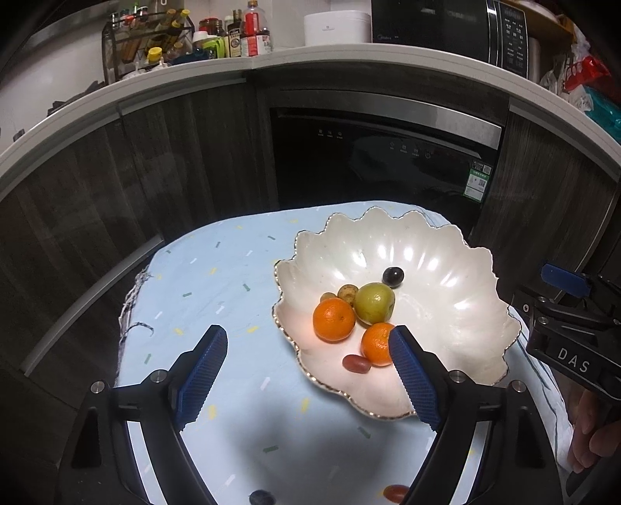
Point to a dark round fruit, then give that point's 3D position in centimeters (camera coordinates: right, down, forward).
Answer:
[393, 276], at (11.2, 1.5, 28.8)

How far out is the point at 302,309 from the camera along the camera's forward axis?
26.1 centimetres

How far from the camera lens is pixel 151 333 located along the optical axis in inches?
10.11

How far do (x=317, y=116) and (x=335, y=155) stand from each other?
0.371 ft

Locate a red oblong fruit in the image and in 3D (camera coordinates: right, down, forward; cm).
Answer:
(356, 363), at (5.0, 9.8, 21.4)

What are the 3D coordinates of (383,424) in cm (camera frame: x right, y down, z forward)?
(7.5, 15.7, 18.3)

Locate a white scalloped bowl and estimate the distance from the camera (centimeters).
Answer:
(446,303), 27.1 centimeters

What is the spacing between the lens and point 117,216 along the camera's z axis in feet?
1.27

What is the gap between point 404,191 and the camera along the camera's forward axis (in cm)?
49.8

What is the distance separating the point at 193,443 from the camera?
16.6 cm

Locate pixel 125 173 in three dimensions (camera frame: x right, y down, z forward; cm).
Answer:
(-38.4, -19.3, 36.6)

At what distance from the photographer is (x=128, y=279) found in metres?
0.46

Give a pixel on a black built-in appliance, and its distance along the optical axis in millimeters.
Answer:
(388, 163), 478 millimeters

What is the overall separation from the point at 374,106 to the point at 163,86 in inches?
18.23

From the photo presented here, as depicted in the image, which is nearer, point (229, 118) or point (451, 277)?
point (451, 277)

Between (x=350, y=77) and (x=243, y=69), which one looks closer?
(x=350, y=77)

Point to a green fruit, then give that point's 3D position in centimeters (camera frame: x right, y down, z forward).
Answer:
(375, 303), at (7.2, 4.1, 23.7)

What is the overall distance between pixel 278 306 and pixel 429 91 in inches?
18.29

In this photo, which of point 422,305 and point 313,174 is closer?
point 422,305

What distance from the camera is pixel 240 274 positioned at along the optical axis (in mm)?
337

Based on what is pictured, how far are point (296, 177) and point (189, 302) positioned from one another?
508mm

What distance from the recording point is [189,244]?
393 mm
